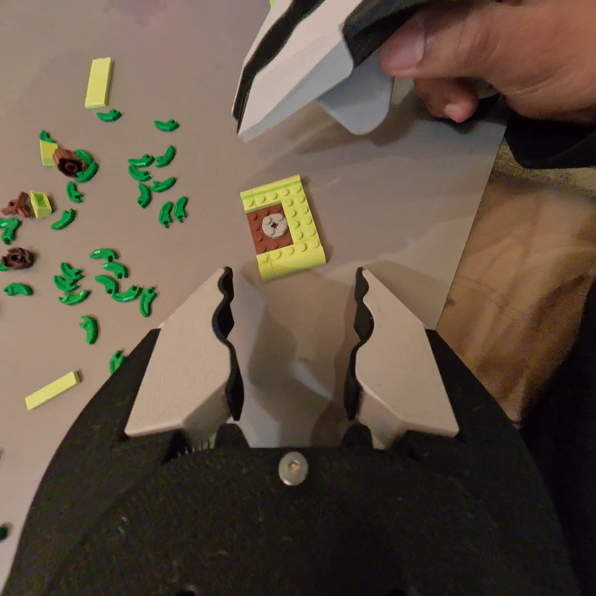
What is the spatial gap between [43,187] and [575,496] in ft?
1.16

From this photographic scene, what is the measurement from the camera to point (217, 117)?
18.9cm

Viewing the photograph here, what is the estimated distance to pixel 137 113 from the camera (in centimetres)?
19.7

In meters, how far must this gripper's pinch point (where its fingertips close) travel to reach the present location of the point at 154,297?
0.09

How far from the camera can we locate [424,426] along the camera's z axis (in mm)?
62

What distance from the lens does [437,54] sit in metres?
0.10

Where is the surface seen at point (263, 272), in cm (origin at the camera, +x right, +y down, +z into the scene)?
(-2.1, -1.6, 15.0)

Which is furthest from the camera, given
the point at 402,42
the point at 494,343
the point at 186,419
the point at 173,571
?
the point at 494,343

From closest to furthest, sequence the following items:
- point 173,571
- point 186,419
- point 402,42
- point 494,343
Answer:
1. point 173,571
2. point 186,419
3. point 402,42
4. point 494,343

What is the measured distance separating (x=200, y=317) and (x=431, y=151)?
17.9 centimetres

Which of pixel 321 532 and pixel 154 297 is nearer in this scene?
pixel 321 532

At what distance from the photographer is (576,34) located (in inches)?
3.79

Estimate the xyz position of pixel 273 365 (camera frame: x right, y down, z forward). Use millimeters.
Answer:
(-14, 39, 145)

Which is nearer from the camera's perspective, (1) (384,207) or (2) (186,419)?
(2) (186,419)

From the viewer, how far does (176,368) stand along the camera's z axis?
76 mm

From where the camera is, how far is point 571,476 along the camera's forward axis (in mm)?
101

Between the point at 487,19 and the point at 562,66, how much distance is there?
4.3 cm

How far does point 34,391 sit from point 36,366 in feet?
0.05

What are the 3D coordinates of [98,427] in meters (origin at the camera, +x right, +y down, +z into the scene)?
(-0.048, 0.031, 0.061)

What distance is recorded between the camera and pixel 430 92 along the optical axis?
0.14 metres

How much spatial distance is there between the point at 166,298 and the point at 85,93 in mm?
198

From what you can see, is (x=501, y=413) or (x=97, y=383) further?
(x=97, y=383)

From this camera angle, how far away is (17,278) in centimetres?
17.3

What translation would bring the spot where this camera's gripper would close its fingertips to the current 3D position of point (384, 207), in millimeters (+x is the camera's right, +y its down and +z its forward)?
(56, -44, 8)

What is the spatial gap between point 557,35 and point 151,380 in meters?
0.19

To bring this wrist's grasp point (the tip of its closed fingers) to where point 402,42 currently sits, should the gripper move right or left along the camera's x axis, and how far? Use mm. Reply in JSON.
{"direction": "right", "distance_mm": 42}

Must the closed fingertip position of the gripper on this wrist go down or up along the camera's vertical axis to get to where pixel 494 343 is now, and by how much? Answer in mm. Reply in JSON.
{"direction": "down", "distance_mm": 40}
